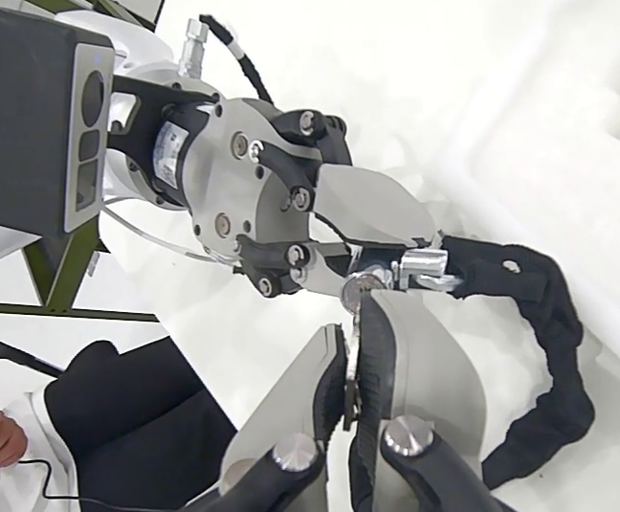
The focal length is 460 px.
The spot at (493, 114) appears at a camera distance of 9.7 inches.
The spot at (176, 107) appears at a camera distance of 10.3 inches.
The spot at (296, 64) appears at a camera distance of 16.7 inches.
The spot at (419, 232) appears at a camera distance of 7.3 inches.
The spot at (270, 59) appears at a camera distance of 17.7 inches.
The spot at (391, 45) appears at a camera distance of 13.8 inches.
